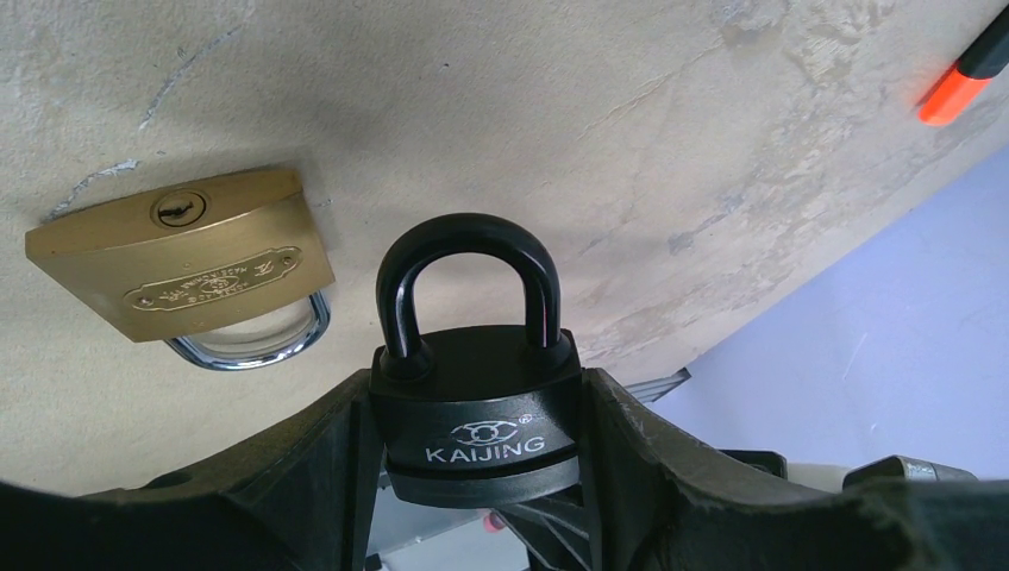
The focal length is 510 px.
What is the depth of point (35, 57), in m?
0.103
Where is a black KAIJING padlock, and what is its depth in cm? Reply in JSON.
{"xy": [476, 411], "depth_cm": 11.7}
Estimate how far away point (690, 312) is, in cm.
47.9
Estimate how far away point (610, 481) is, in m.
0.102
